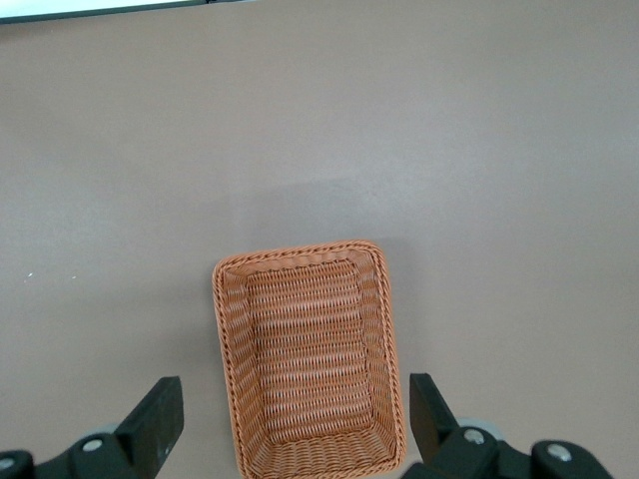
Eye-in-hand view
The remaining forward travel before the fingers are even with the basket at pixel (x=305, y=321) is 424 mm.
